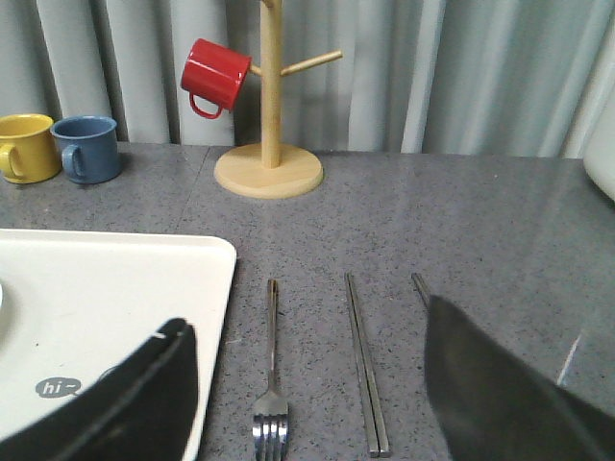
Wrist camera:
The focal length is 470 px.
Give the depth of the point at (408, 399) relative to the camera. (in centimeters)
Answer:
35.9
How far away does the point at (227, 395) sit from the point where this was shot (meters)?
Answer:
0.355
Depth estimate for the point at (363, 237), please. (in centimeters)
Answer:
53.3
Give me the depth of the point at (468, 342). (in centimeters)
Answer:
9.4
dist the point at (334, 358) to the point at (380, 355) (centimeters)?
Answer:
3.8
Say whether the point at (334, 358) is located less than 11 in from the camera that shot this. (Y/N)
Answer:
N
